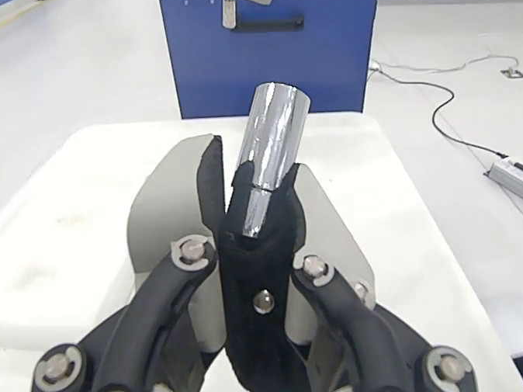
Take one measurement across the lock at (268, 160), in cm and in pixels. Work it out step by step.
Actual span ≈ 1.8 cm
Opposite edges: (239, 153), (291, 166)
Apparent span = sqrt((291 - 239)^2 + (166 - 153)^2) = 54 px
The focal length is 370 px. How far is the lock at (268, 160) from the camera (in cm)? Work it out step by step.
Distance = focal length * actual span / apparent span = 370 * 1.8 / 54 = 12.3 cm
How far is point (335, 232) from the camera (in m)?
0.104
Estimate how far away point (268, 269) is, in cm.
10.7
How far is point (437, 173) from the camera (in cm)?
155.9
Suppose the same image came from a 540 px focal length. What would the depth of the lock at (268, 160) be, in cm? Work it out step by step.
Distance = focal length * actual span / apparent span = 540 * 1.8 / 54 = 18.0 cm
